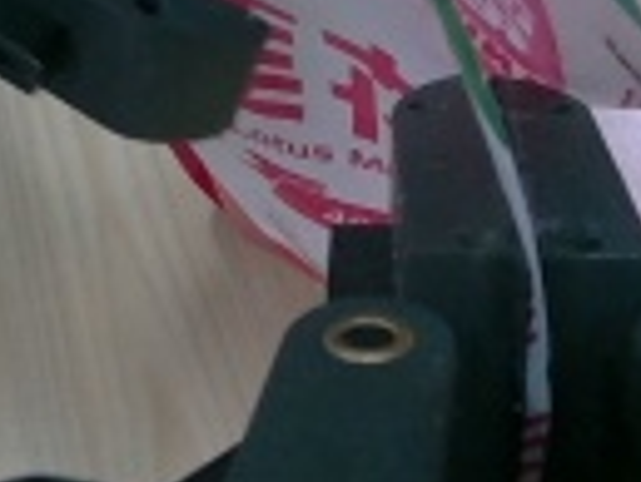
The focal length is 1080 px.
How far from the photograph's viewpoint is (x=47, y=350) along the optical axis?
0.808 feet

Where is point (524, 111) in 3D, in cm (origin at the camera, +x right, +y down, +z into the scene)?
(2.0, -1.3, 10.4)

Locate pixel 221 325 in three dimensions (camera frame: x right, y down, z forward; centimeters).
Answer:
(-2.1, 1.8, 24.0)

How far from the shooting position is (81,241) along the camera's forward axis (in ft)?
0.847

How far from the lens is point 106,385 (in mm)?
239

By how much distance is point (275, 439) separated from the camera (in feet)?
0.207

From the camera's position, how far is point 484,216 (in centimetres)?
8.4

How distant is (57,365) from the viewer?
9.61 inches

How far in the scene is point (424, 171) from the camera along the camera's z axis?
0.091 m

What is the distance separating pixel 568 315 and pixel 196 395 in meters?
0.163

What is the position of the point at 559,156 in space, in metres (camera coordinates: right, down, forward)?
(0.021, -0.007, 0.093)

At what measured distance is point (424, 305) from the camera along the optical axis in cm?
8.0

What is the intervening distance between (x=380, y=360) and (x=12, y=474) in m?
0.182

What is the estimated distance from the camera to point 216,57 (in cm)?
12.9
